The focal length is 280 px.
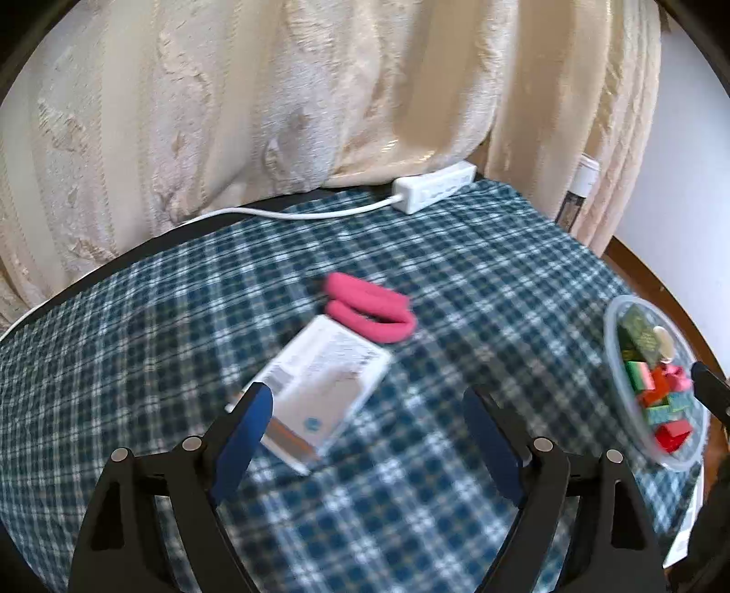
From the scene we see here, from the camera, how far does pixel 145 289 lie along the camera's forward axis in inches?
9.75

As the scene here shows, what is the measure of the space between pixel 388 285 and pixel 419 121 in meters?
0.255

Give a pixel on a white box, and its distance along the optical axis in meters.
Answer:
(320, 392), 0.171 meters

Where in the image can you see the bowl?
(612, 347)

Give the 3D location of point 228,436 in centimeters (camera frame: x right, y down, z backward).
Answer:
(-4.2, 3.9, -7.3)

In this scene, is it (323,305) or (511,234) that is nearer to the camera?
(323,305)

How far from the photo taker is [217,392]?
0.602 feet

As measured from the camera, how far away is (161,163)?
239mm

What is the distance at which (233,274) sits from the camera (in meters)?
0.266

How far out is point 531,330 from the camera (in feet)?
0.766

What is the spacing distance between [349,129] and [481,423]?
0.349 m

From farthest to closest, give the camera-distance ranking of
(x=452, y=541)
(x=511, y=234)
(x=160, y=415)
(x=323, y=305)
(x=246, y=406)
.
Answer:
(x=511, y=234)
(x=323, y=305)
(x=160, y=415)
(x=452, y=541)
(x=246, y=406)

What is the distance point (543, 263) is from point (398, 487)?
311mm

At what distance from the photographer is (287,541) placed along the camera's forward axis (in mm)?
120

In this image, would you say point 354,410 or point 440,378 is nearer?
point 354,410

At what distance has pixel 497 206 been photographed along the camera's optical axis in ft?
1.317

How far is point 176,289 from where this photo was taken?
24.7cm

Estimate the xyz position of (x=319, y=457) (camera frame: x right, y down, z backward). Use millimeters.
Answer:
(-30, 95, -159)

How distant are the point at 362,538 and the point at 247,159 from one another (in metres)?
0.380
